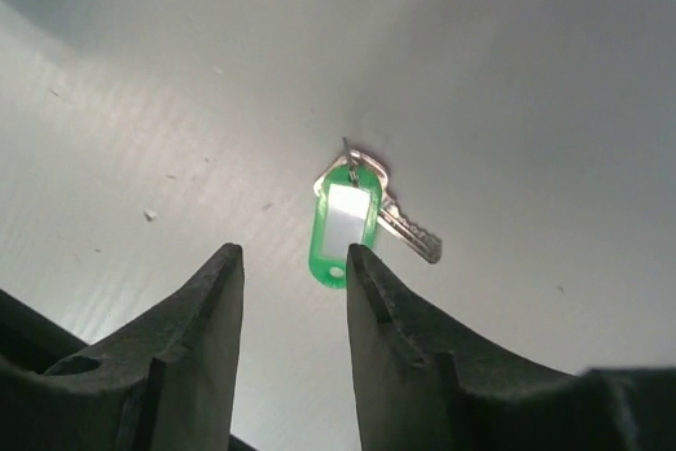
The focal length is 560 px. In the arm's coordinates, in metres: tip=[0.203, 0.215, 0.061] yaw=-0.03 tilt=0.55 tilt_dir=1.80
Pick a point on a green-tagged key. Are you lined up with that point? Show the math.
Green-tagged key: at (346, 214)
Spot straight below the gripper: (316, 185)
Error right in the picture ≈ 0.011 m
Error up in the picture ≈ -0.011 m
Picture right, in the arm's axes = (cos(yaw), sin(yaw)) = (cos(-0.03), sin(-0.03)) = (1.000, -0.030)
Picture up, in the arm's axes = (-sin(yaw), cos(yaw)) = (0.030, 1.000)
Move = error right × picture right + error up × picture up = 0.011 × (1.000, -0.030) + (-0.011) × (0.030, 1.000) = (0.011, -0.011) m
Goal = tip + move = (0.203, 0.215) + (0.011, -0.011) = (0.214, 0.204) m
Length of the move = √(0.011² + (-0.011)²) = 0.016 m
Lined up (within 0.02 m)? 0.016 < 0.02, so yes
